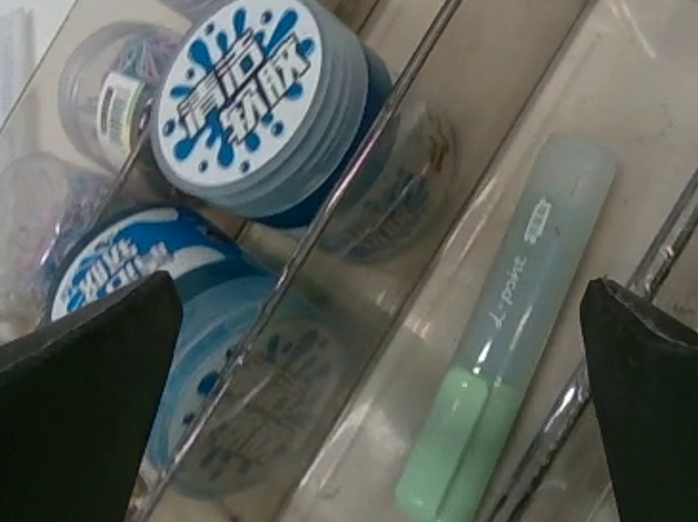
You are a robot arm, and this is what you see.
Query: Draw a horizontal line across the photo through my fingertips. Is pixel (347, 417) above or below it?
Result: below
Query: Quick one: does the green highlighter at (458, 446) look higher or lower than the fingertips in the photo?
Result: lower
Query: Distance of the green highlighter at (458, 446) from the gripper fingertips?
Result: about 7.5 cm
